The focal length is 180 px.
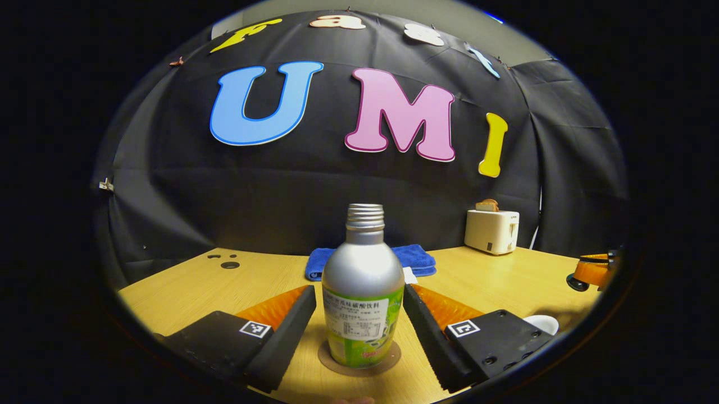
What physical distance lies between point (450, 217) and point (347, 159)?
1.341ft

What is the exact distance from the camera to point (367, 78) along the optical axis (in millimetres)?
398

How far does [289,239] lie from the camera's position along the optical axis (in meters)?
0.483

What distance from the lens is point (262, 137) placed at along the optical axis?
37.8cm

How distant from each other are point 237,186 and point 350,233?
0.431 metres

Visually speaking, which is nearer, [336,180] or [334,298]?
[334,298]

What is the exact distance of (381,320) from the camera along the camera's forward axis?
10.7 cm

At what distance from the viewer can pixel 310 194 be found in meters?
0.452

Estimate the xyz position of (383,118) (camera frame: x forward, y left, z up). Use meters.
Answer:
(0.435, -0.070, 0.271)

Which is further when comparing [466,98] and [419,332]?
[466,98]

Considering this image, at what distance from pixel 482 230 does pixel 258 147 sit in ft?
2.523

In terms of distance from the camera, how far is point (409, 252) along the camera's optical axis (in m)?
0.500

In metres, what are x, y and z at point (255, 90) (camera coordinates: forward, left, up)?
(0.341, 0.288, 0.369)

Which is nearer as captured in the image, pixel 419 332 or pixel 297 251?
pixel 419 332

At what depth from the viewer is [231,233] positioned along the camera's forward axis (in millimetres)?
435

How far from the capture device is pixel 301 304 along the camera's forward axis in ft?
0.353

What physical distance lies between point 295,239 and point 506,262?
66.5 centimetres

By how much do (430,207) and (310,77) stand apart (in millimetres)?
579

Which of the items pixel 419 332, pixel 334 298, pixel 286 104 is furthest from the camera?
pixel 286 104

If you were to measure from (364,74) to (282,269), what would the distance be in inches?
26.25

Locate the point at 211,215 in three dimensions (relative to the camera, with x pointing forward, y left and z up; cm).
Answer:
(40.4, 43.8, -3.3)

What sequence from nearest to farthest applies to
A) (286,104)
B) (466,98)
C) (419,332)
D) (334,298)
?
(419,332), (334,298), (286,104), (466,98)

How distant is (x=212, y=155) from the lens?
36.1cm
